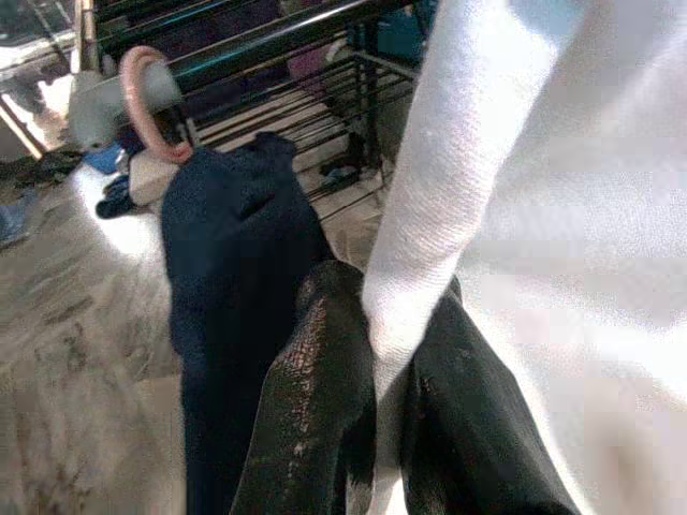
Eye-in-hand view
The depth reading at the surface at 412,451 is 0.065 m.
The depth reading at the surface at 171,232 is 0.259 m.
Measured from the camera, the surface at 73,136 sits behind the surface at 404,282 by 0.150 m.
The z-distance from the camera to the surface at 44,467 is 1.019 m.
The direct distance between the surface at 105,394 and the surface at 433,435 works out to 1.308 m.
